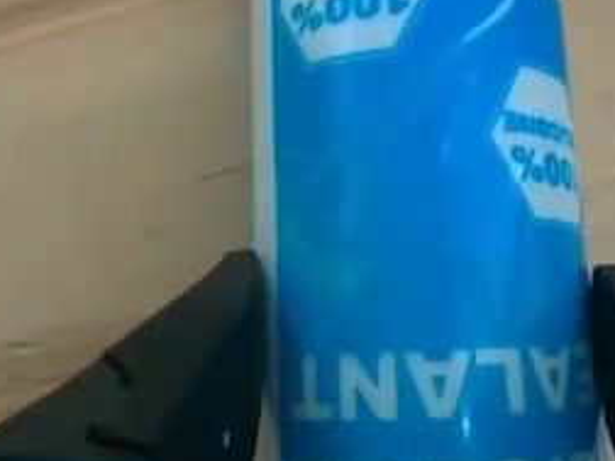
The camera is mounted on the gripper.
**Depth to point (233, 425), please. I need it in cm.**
Around 8.7 cm.

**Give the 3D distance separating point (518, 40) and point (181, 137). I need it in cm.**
Around 5.8 cm.

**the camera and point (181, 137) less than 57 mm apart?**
No.

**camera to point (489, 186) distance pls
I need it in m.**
Around 0.095 m.

